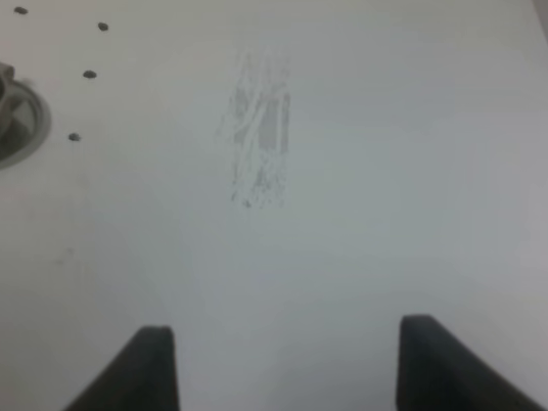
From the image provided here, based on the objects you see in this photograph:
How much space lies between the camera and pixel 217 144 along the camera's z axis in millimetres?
309

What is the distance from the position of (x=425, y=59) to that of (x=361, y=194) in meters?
0.112

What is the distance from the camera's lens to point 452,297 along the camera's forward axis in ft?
0.884

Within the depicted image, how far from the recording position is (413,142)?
32.2 cm

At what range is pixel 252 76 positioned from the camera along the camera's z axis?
1.121 feet

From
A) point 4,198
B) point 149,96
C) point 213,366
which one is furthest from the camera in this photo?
point 149,96

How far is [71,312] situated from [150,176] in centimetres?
7.6

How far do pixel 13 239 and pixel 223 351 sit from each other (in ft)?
0.342

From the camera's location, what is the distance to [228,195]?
0.955ft

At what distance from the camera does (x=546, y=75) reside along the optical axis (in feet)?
1.191

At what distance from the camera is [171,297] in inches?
10.11

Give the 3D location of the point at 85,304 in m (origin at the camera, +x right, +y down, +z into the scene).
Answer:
(-0.077, 0.040, 0.251)

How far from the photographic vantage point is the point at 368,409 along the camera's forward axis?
0.780ft

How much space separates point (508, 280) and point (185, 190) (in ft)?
0.496

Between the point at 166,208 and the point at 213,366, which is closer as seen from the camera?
the point at 213,366

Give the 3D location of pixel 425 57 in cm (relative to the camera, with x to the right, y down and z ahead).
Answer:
(8.9, -8.6, 36.3)

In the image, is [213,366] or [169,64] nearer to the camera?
[213,366]

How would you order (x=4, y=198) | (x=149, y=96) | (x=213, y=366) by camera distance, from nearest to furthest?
(x=213, y=366) < (x=4, y=198) < (x=149, y=96)

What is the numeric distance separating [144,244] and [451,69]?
20.6 centimetres

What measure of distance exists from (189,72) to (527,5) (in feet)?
0.738

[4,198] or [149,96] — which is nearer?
[4,198]

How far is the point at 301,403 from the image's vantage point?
23.6 cm

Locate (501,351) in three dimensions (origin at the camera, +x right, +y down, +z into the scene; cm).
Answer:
(9.2, 5.9, 25.7)
